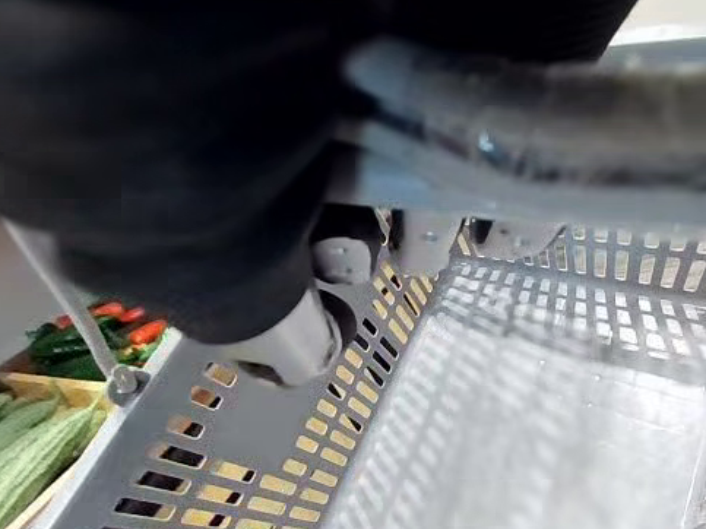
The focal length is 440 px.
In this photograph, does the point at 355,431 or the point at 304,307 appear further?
the point at 355,431

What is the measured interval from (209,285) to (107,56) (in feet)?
0.105

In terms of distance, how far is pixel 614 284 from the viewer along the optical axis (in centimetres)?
30.5

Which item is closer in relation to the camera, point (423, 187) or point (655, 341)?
point (423, 187)

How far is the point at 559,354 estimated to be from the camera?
0.299 m

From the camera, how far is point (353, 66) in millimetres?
67

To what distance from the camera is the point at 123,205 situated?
5.7 centimetres

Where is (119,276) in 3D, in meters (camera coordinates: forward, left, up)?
(0.065, 0.035, -0.002)

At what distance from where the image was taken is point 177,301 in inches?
2.70

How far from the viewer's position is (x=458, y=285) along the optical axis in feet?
1.154

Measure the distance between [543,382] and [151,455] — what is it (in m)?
0.240

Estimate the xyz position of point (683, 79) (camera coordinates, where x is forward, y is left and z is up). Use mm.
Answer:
(56, -41, 23)

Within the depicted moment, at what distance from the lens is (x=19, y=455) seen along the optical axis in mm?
503

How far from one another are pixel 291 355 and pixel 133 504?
0.126m

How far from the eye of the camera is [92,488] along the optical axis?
0.150 m

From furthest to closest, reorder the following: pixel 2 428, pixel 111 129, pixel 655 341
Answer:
pixel 2 428, pixel 655 341, pixel 111 129

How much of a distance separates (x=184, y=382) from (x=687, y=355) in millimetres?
291

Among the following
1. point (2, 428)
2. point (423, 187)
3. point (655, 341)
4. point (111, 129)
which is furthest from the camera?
point (2, 428)

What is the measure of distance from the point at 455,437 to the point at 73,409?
0.544 m

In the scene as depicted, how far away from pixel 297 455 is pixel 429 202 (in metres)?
0.215

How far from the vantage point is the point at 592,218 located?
6.3cm

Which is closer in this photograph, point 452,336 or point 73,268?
point 73,268

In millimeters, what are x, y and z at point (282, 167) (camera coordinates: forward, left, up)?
(61, 10, 13)
